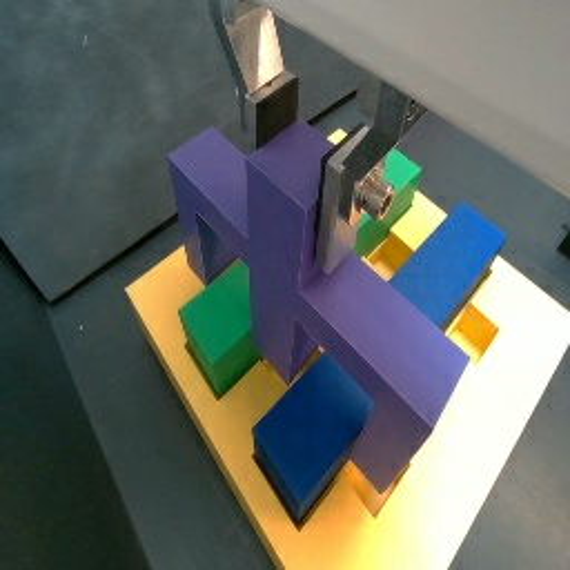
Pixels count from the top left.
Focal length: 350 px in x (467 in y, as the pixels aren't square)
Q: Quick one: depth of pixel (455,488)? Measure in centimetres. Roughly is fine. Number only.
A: 19
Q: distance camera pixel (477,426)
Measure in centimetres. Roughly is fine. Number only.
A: 21
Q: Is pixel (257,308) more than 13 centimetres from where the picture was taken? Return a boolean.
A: True
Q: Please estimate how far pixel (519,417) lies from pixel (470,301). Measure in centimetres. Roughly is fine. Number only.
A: 7
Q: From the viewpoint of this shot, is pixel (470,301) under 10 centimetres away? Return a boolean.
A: False
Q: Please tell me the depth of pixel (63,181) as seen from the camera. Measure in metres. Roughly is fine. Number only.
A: 0.31
